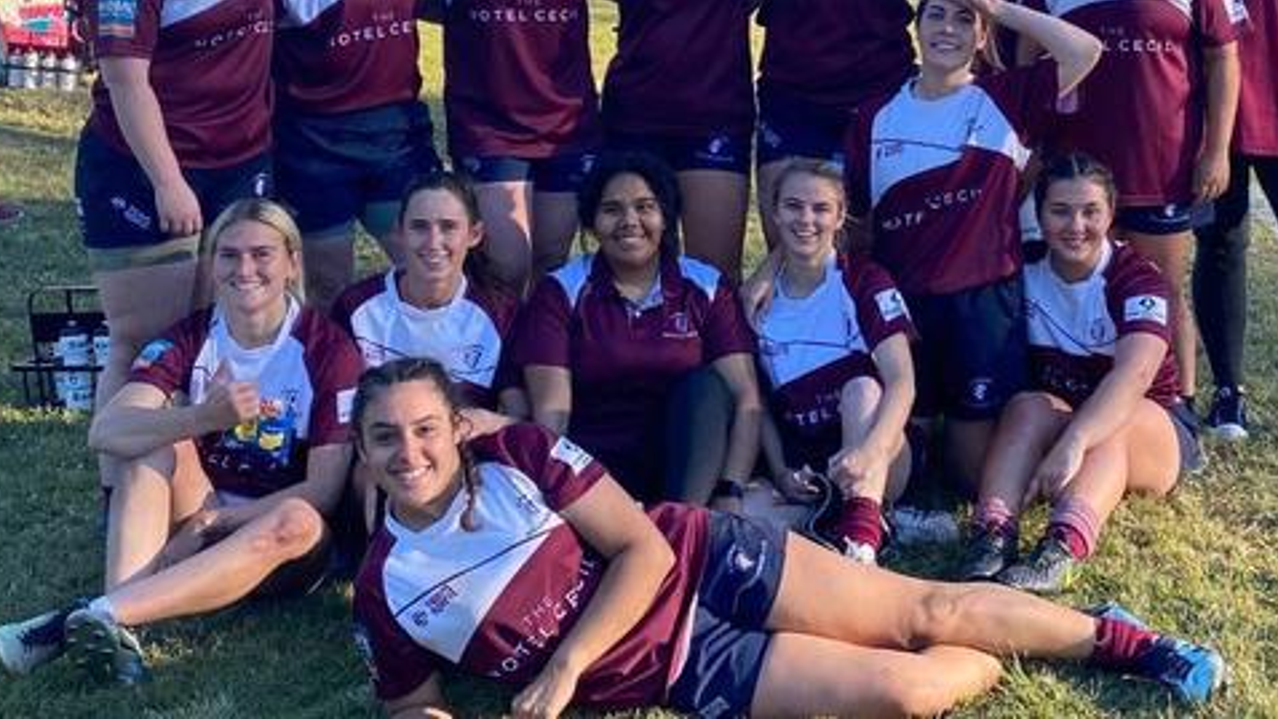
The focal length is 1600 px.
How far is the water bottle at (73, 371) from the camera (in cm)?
522.3
